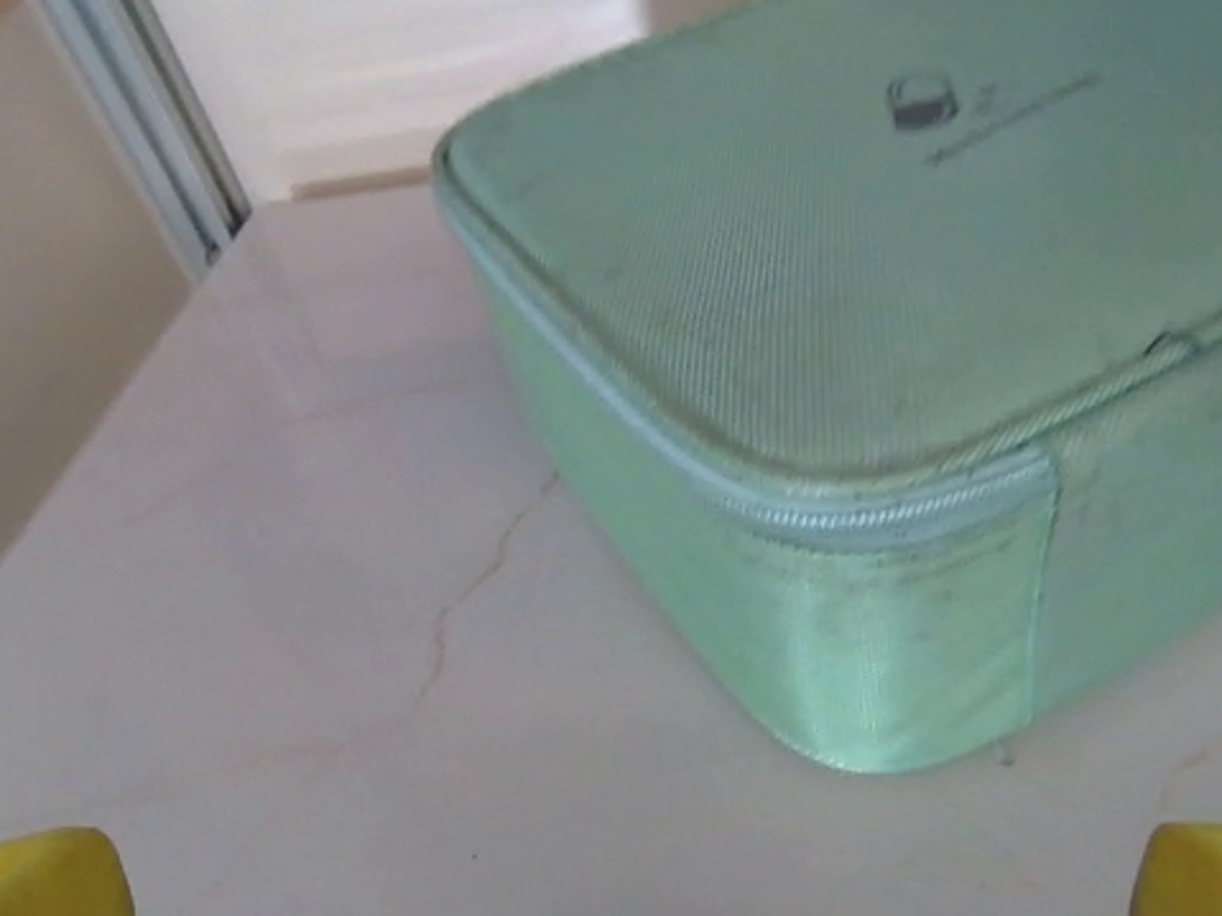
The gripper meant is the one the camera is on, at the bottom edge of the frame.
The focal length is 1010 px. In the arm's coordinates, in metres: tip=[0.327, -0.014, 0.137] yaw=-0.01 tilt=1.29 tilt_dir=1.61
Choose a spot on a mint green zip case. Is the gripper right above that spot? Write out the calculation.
Mint green zip case: at (942, 332)
Going straight down, the gripper lands: below the picture
Gap right in the picture: about 0.059 m
Gap up in the picture: about 0.122 m
Picture right, in the arm's axes = (cos(yaw), sin(yaw)) = (cos(-0.01), sin(-0.01)) = (1.000, -0.010)
Picture up, in the arm's axes = (-sin(yaw), cos(yaw)) = (0.010, 1.000)
Move = gap right * picture right + gap up * picture up = 0.059 * (1.000, -0.010) + 0.122 * (0.010, 1.000) = (0.060, 0.121) m
Target = tip + move = (0.327, -0.014) + (0.060, 0.121) = (0.387, 0.107) m
Distance to move = sqrt(0.060^2 + 0.121^2) = 0.135 m
Lined up (within 0.02 m)? 0.135 >= 0.02, so no
